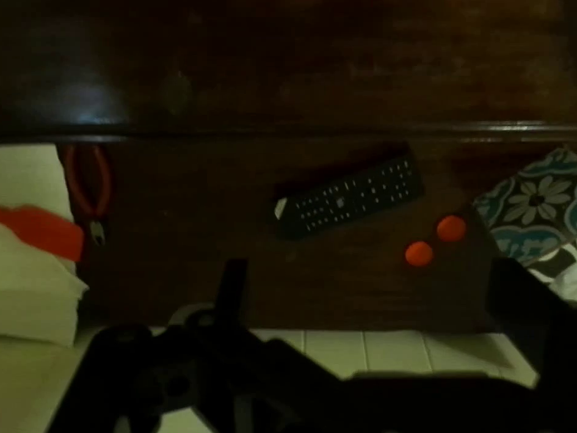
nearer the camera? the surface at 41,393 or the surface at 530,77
surface at 530,77
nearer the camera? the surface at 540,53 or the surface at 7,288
surface at 540,53
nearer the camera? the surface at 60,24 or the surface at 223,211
surface at 60,24
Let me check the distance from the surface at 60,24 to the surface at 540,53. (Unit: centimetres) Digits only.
46.5
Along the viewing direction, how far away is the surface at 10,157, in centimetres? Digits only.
50.1
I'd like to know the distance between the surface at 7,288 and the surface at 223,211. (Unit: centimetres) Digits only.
30.9
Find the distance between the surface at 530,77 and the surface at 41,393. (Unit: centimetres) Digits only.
67.6
